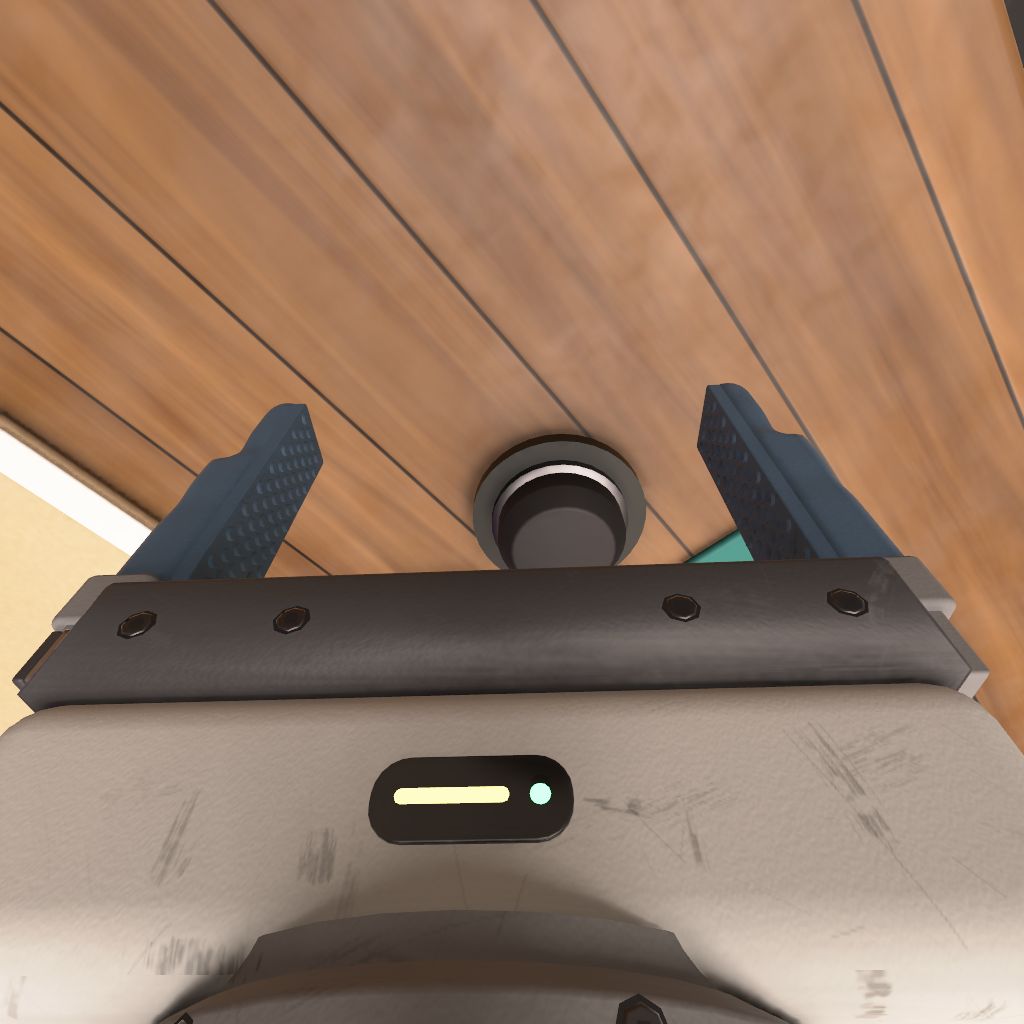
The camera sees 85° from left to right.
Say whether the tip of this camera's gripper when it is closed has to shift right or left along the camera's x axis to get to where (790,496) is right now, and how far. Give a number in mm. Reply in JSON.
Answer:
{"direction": "right", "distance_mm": 57}

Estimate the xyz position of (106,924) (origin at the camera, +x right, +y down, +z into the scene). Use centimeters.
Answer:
(-3.3, 3.4, 4.6)

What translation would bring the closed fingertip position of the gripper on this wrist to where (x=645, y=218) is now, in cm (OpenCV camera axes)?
(6.7, -11.8, 11.2)

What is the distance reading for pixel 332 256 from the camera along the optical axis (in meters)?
0.282

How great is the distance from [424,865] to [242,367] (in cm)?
32.0

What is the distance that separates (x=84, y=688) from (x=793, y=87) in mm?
325

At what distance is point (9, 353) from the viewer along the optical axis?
1.010 ft

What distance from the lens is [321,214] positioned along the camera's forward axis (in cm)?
27.2

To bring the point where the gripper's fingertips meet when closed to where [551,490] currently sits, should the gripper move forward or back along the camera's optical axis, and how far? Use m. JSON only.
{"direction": "forward", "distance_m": 0.149}

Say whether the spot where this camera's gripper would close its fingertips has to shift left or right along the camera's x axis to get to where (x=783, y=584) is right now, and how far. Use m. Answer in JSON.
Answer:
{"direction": "right", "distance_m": 0.037}

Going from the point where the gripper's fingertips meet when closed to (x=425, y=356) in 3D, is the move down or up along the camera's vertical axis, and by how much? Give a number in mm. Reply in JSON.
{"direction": "up", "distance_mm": 61}

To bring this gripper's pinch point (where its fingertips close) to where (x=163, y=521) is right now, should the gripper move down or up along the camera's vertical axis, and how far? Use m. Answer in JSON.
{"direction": "down", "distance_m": 0.027}

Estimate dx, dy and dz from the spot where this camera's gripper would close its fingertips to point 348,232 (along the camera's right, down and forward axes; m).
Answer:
(-0.079, -0.112, 0.114)

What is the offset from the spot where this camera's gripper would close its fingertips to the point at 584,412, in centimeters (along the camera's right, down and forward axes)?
(4.4, -3.3, 16.6)

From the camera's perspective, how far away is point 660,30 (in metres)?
0.235

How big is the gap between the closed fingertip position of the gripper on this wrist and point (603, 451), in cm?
17.2

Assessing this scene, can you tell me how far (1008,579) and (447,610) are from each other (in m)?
0.486

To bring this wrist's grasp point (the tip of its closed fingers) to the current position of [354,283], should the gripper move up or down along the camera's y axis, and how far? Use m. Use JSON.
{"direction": "up", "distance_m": 0.093}

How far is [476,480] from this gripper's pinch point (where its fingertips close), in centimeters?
19.1

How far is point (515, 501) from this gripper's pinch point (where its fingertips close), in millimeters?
158
